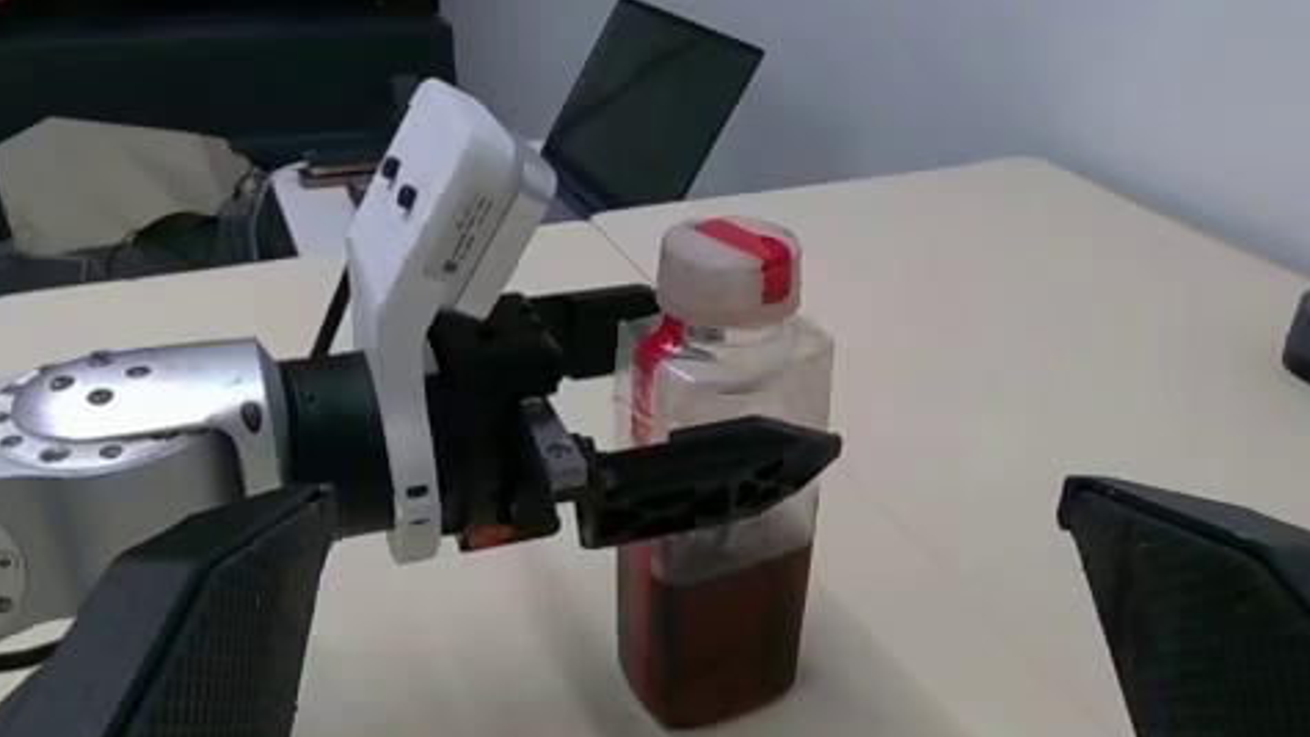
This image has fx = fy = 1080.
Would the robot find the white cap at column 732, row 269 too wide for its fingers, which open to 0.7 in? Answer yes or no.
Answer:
yes
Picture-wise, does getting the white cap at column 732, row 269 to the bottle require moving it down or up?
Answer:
down
